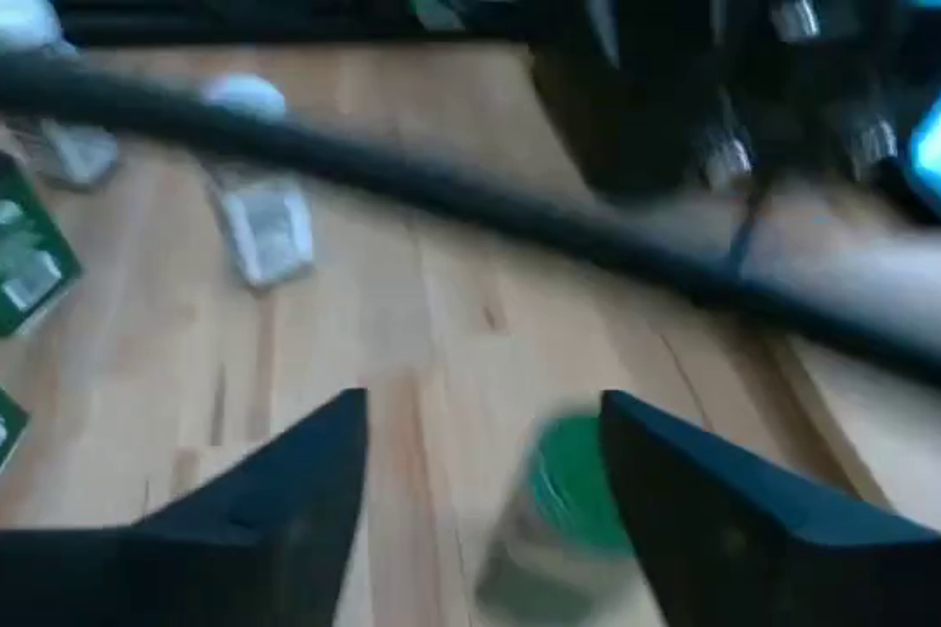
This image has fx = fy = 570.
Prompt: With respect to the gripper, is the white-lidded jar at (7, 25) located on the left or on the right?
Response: left

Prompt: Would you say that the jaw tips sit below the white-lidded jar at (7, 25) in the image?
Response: yes

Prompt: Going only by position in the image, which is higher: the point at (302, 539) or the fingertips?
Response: the fingertips

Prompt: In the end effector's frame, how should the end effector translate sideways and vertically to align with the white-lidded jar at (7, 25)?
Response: left: 9.2 inches / up: 3.8 inches

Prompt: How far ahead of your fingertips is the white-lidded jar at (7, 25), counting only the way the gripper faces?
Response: 9.2 inches

